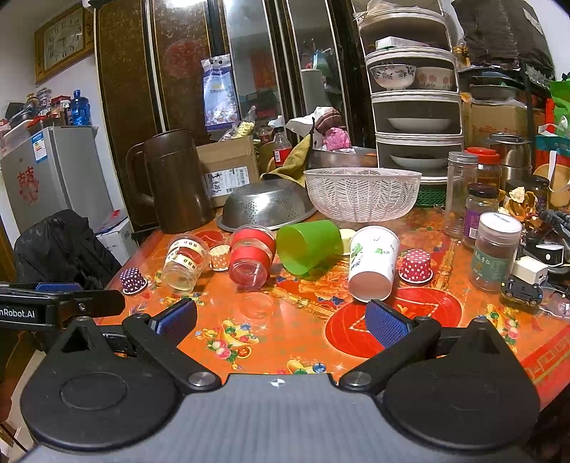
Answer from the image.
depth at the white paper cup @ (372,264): 277 mm
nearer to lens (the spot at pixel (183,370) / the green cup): the spot at pixel (183,370)
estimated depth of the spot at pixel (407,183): 405 mm
